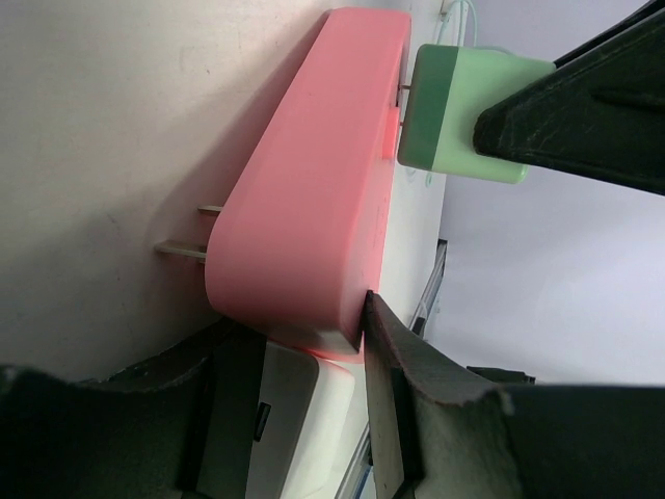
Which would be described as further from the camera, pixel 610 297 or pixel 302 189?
pixel 610 297

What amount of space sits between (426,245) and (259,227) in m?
0.444

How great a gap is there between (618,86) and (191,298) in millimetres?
140

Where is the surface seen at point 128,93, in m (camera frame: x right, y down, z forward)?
(-0.043, -0.034, 0.085)

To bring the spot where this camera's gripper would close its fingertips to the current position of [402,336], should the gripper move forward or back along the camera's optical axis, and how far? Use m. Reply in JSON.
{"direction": "back", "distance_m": 0.049}

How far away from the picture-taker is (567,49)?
19.70 inches

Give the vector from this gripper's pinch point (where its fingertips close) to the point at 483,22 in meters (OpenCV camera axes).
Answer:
(0.204, -0.316, 0.374)

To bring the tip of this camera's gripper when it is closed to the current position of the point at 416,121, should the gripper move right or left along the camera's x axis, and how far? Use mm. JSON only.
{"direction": "right", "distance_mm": 36}

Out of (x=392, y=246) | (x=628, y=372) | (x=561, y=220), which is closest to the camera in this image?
(x=392, y=246)

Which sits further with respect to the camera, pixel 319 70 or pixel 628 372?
pixel 628 372

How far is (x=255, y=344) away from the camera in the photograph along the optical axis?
0.382 feet

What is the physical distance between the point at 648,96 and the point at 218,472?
0.151 metres

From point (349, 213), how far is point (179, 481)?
61mm

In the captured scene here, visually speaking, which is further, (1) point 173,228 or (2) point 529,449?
(1) point 173,228

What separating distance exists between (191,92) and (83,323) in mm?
60

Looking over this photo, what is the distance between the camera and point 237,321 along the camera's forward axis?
0.106 meters

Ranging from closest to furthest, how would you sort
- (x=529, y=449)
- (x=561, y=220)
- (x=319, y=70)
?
(x=529, y=449) < (x=319, y=70) < (x=561, y=220)

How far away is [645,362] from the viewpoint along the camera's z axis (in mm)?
654

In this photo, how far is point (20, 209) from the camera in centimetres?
7.0

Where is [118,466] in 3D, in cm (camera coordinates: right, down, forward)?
(-2.7, 2.7, 5.0)

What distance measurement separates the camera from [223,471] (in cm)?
8.6

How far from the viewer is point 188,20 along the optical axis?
9.6 cm

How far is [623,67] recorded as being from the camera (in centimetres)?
11.7

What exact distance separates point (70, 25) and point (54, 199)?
0.031m

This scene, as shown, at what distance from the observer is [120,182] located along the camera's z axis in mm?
87

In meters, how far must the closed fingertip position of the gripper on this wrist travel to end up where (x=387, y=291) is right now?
0.209

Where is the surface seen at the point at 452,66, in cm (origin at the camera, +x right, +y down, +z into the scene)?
(4.2, -6.4, 13.9)
